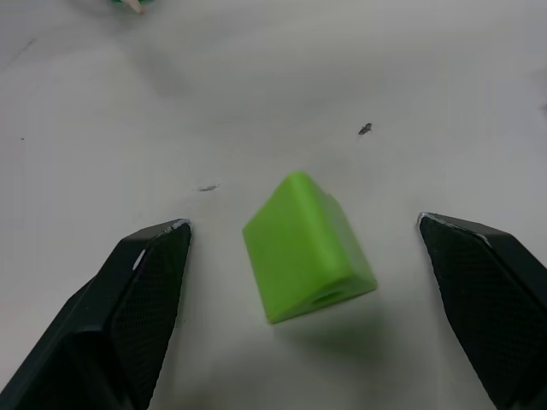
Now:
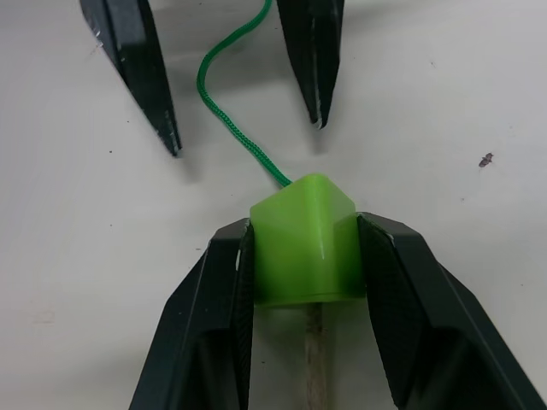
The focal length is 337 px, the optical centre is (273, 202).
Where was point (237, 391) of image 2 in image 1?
on the gripper
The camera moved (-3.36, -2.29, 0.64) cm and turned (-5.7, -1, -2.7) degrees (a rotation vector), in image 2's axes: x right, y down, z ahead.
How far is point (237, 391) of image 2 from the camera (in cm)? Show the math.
Match in image 1: it moves with the camera, so can't triangulate
Estimated depth ~ 6.6 cm
